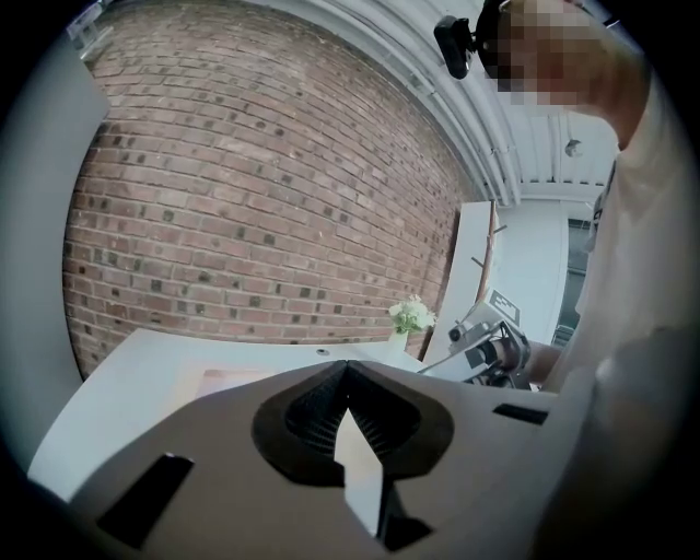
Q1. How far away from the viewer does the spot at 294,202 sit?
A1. Approx. 58.4 centimeters

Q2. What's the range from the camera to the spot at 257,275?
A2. Approx. 56.0 centimeters

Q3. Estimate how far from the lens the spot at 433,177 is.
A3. Approx. 104.4 centimeters

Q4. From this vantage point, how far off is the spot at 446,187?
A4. Approx. 116.6 centimeters

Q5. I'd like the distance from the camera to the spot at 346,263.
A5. Approx. 76.1 centimeters

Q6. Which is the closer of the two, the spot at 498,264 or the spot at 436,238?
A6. The spot at 436,238

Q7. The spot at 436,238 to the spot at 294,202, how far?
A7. Approx. 106.4 centimeters

